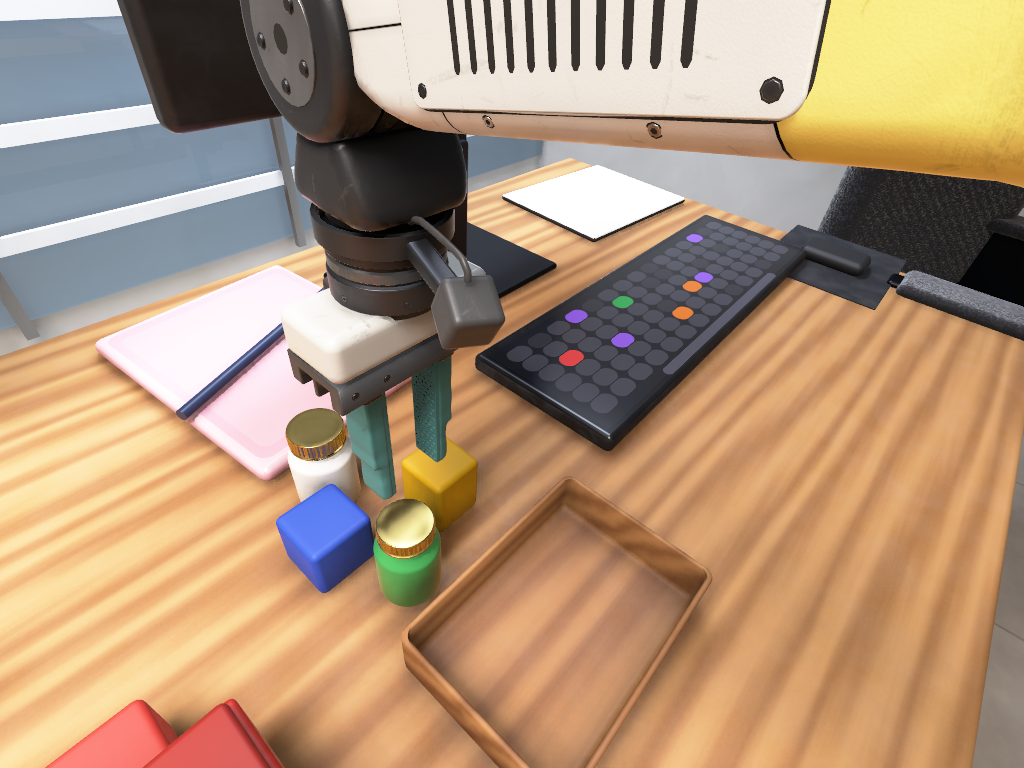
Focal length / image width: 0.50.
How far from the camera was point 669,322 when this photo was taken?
79.4 centimetres

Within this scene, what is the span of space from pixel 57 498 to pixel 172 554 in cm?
14.7

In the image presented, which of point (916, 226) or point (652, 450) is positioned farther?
point (916, 226)

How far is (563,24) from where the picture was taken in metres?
0.120

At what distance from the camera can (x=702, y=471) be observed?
612 mm

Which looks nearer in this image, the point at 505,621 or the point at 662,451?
the point at 505,621

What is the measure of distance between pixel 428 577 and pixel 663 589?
217mm

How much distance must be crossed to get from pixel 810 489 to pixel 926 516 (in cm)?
12.2

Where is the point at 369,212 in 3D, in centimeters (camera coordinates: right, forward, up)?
(-6.0, 22.4, 7.2)

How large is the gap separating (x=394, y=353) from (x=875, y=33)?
9.39 inches

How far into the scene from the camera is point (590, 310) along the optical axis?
804 millimetres

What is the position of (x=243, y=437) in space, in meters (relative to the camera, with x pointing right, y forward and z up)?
(-0.289, 0.572, -0.058)

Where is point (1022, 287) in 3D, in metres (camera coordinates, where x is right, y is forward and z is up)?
(1.220, 1.271, 0.231)

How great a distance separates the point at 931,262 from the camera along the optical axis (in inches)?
51.01

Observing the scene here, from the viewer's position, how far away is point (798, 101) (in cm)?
9.5

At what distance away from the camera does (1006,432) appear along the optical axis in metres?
0.701

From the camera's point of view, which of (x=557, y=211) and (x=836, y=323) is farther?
(x=557, y=211)

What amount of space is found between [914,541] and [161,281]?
2027 millimetres

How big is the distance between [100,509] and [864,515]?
78.9cm

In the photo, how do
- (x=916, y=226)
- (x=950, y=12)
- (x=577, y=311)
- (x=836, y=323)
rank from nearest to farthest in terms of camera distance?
(x=950, y=12)
(x=577, y=311)
(x=836, y=323)
(x=916, y=226)

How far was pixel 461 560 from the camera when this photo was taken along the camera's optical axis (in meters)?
0.506

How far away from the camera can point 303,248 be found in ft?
6.828

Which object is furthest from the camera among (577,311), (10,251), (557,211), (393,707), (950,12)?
(10,251)
